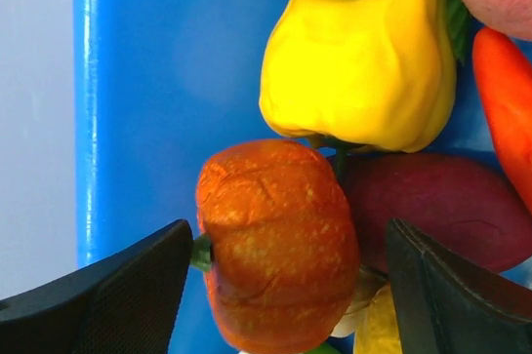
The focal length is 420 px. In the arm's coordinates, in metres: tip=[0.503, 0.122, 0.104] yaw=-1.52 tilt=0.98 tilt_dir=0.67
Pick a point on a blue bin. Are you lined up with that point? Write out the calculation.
Blue bin: at (179, 6)
Going straight down, the gripper lands at: (287, 227)
Error right in the picture ≈ -0.038 m
Error up in the picture ≈ 0.078 m
Picture right, in the arm's axes = (cos(yaw), sin(yaw)) = (cos(-1.52), sin(-1.52)) = (0.051, -0.999)
Picture up, in the arm's axes = (-sin(yaw), cos(yaw)) = (0.999, 0.051)
Move = error right · picture right + error up · picture up = -0.038 · (0.051, -0.999) + 0.078 · (0.999, 0.051) = (0.076, 0.042) m
Target = tip + move = (0.503, 0.122) + (0.076, 0.042) = (0.579, 0.164) m
Distance to move = √(0.076² + 0.042²) = 0.087 m
Lined up (within 0.02 m)? 0.087 ≥ 0.02, so no
